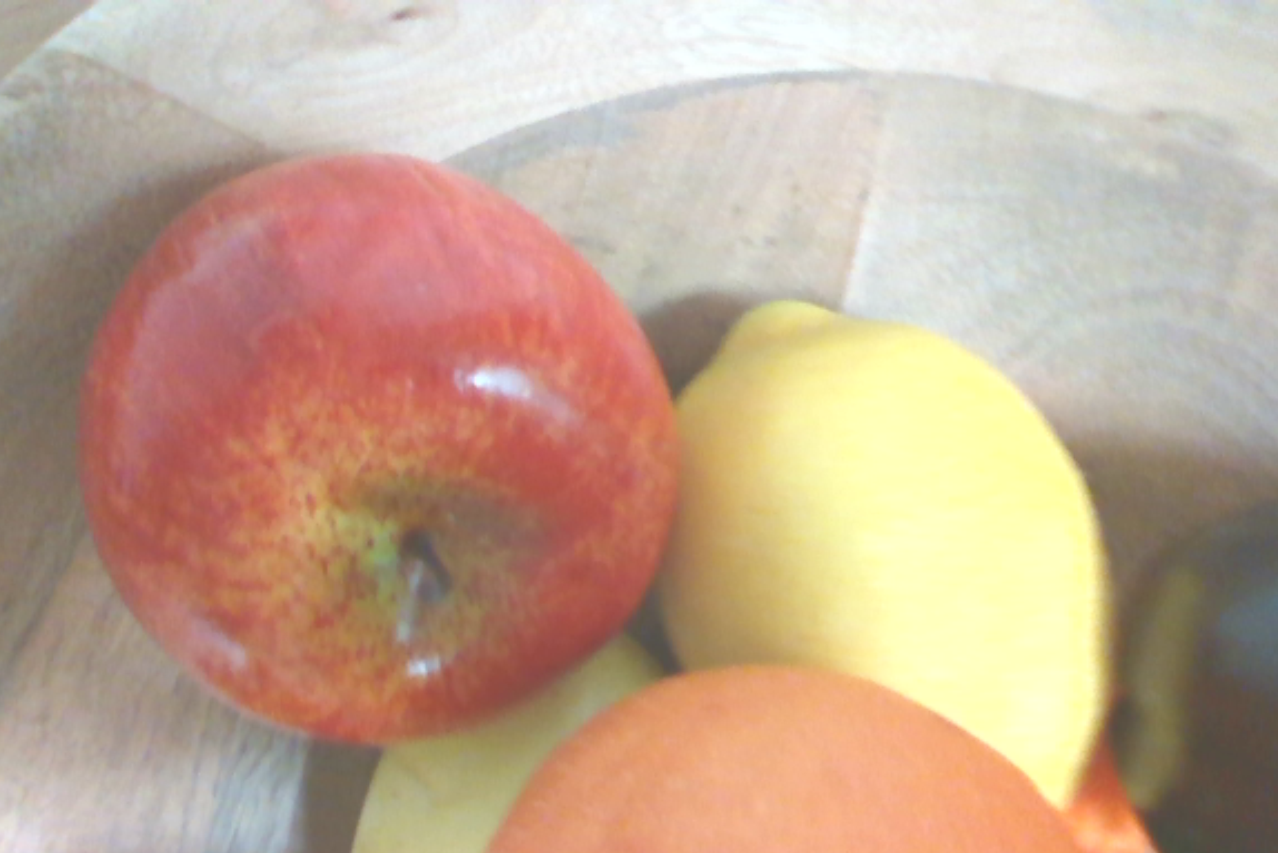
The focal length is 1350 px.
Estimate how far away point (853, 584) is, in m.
0.178
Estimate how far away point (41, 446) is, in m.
0.197
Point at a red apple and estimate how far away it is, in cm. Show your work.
Position in the image: (381, 424)
Opposite edges: (183, 214), (553, 676)
Span in the image = sqrt((553 - 183)^2 + (676 - 214)^2) = 592 px
Real span: about 7.4 cm
Depth = focal length * real span / span in the image = 1350 * 7.4 / 592 = 16.9 cm
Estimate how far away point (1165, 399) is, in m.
0.216
